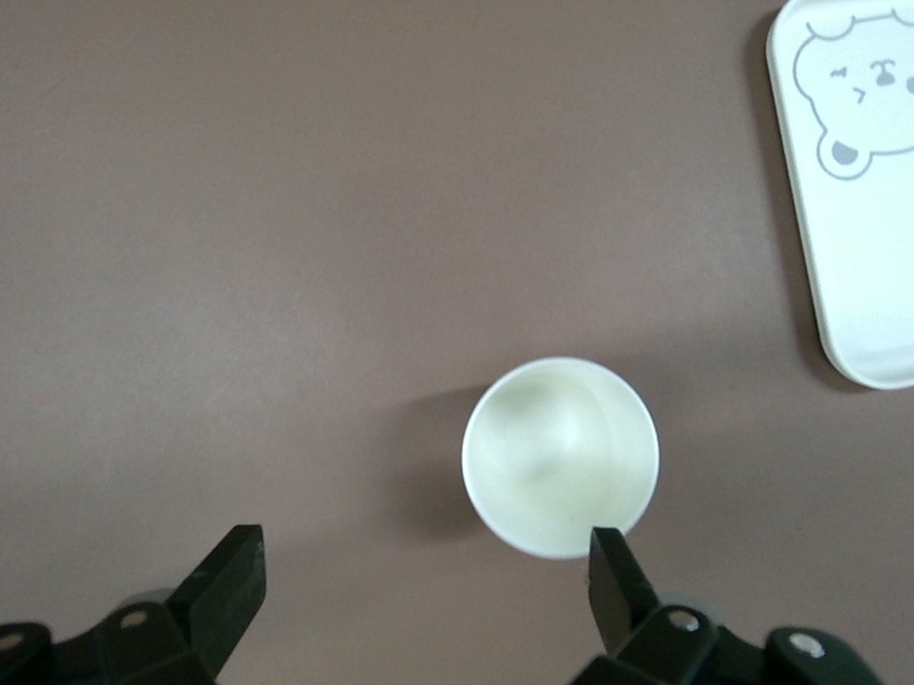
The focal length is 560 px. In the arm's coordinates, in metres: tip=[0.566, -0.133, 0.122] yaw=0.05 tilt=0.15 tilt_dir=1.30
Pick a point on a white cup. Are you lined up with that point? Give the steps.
White cup: at (560, 438)
Spot straight below the gripper: (431, 480)
Error right in the picture ≈ 0.069 m
Error up in the picture ≈ 0.021 m
Picture right, in the arm's axes = (cos(yaw), sin(yaw)) = (cos(0.05), sin(0.05)) = (0.999, 0.050)
Picture up, in the arm's axes = (-sin(yaw), cos(yaw)) = (-0.050, 0.999)
Move = error right · picture right + error up · picture up = 0.069 · (0.999, 0.050) + 0.021 · (-0.050, 0.999) = (0.068, 0.024) m
Target = tip + move = (0.566, -0.133) + (0.068, 0.024) = (0.634, -0.109) m
Length of the move = √(0.068² + 0.024²) = 0.072 m
Lined up (within 0.02 m)? 0.072 ≥ 0.02, so no
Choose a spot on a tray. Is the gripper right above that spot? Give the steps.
Tray: at (839, 53)
Spot straight below the gripper: (431, 480)
Error right in the picture ≈ 0.232 m
Error up in the picture ≈ 0.230 m
Picture right, in the arm's axes = (cos(yaw), sin(yaw)) = (cos(0.05), sin(0.05)) = (0.999, 0.050)
Picture up, in the arm's axes = (-sin(yaw), cos(yaw)) = (-0.050, 0.999)
Move = error right · picture right + error up · picture up = 0.232 · (0.999, 0.050) + 0.230 · (-0.050, 0.999) = (0.220, 0.241) m
Target = tip + move = (0.566, -0.133) + (0.220, 0.241) = (0.786, 0.108) m
Length of the move = √(0.220² + 0.241²) = 0.326 m
Lined up (within 0.02 m)? 0.326 ≥ 0.02, so no
